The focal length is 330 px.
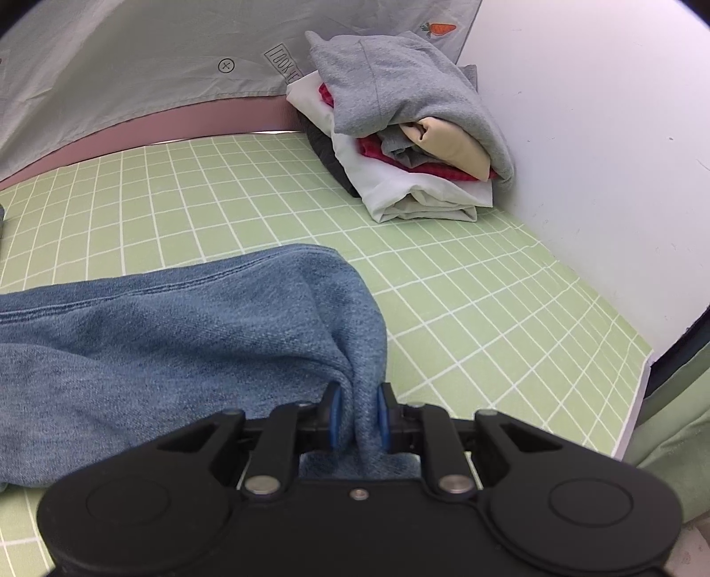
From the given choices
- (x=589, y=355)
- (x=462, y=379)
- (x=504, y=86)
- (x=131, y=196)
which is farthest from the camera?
(x=504, y=86)

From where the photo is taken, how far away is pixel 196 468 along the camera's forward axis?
0.184 ft

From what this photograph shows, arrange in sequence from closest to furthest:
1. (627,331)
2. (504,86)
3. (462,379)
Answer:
(462,379), (627,331), (504,86)

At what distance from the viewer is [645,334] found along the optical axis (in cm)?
39.5

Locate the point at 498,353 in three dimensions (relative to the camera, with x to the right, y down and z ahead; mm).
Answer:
(128, 43, 293)

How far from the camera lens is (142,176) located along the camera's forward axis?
334 mm

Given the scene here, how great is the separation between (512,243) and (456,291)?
0.672ft

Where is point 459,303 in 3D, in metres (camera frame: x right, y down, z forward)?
(0.097, -0.004, 0.326)

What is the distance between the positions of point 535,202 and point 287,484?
57.9 centimetres

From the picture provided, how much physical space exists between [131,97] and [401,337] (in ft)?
1.733

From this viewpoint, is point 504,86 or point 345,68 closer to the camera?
point 345,68

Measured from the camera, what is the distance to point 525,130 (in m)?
0.464

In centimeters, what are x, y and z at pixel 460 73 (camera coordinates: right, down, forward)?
(14.9, -36.2, 40.1)

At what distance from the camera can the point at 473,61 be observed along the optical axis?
48.4 centimetres

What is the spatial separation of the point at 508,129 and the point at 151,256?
576mm

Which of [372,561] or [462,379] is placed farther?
[462,379]

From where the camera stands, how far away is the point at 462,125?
33.8 centimetres

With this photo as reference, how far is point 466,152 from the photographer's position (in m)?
0.372

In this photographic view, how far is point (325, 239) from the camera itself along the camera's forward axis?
33.6cm

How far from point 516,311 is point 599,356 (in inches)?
5.53

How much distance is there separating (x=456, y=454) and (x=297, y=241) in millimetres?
286

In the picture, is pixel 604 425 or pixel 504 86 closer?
pixel 604 425

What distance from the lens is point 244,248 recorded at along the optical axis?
0.293m
